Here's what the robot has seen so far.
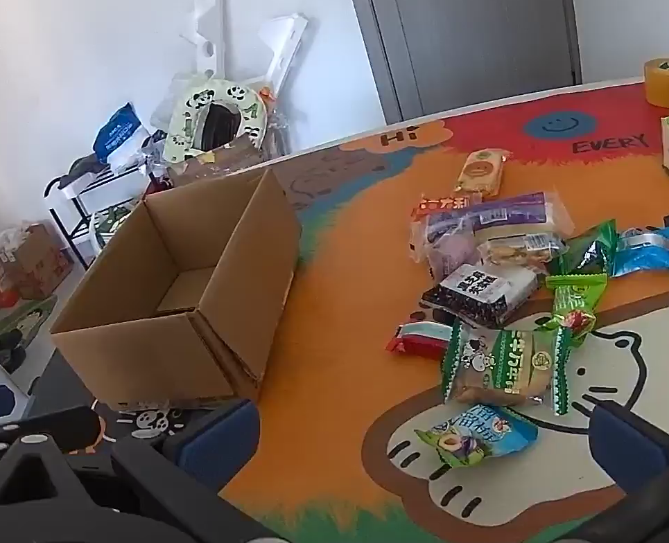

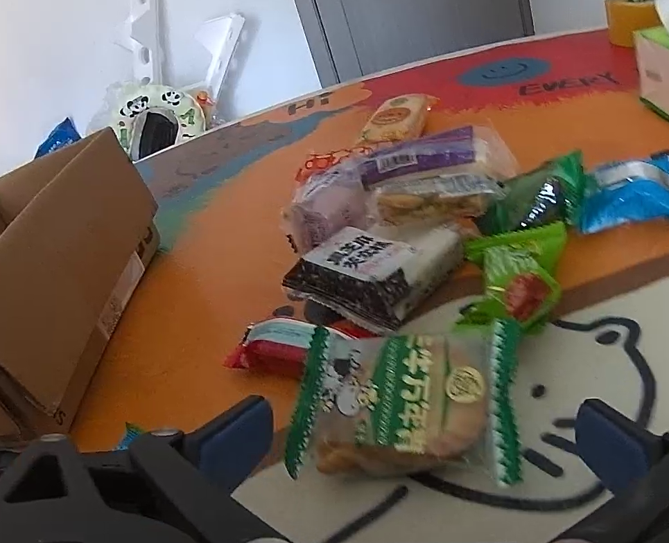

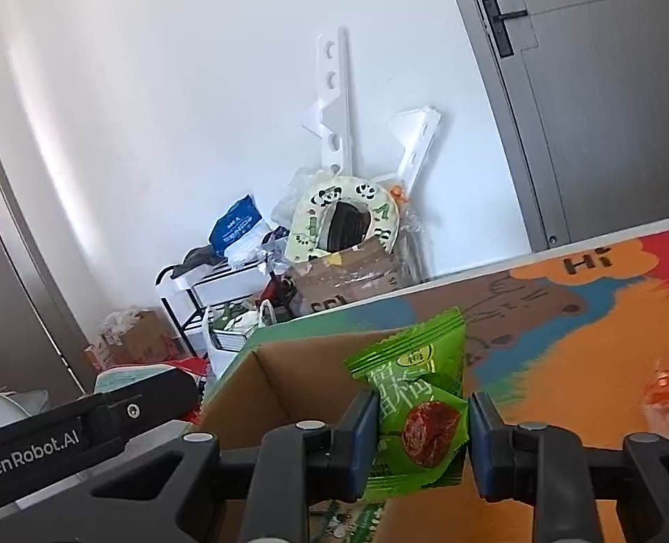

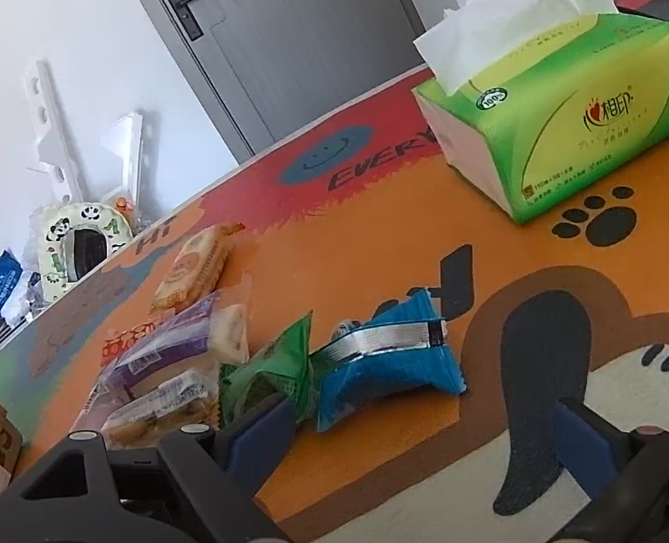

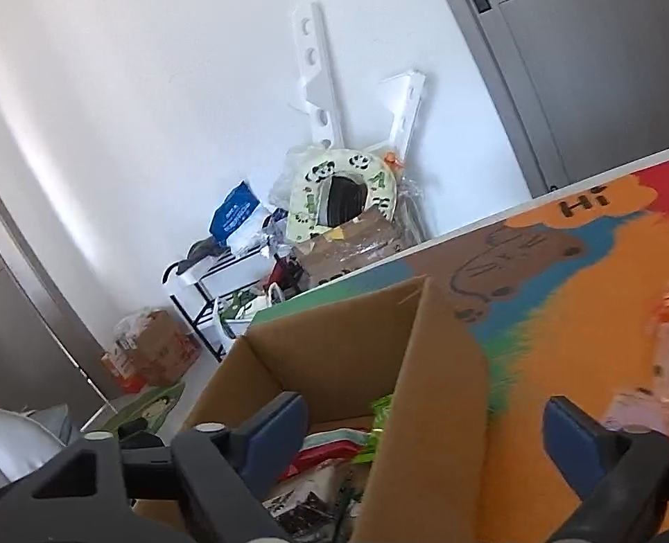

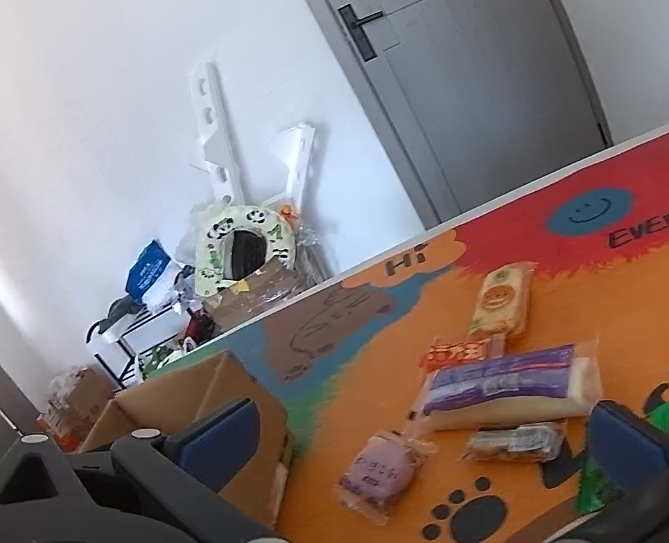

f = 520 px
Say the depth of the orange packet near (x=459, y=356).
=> 361 millimetres.
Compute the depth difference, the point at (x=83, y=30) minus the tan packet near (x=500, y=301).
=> 1409 millimetres.
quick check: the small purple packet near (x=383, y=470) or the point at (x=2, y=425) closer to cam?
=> The small purple packet near (x=383, y=470).
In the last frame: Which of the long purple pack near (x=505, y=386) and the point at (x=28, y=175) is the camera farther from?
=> The point at (x=28, y=175).
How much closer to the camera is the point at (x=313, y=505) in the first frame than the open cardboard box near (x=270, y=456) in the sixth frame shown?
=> 65 millimetres.
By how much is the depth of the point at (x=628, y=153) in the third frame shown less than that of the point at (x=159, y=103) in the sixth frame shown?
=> 252 millimetres.
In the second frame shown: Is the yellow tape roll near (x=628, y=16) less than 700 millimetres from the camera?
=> Yes.
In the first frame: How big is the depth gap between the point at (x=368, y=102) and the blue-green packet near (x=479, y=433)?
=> 1776 millimetres.
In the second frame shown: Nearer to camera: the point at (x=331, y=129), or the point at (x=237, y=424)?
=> The point at (x=237, y=424).
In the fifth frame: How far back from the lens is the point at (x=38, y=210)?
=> 2449 millimetres.
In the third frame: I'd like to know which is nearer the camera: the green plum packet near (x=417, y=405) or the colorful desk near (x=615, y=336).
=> The green plum packet.
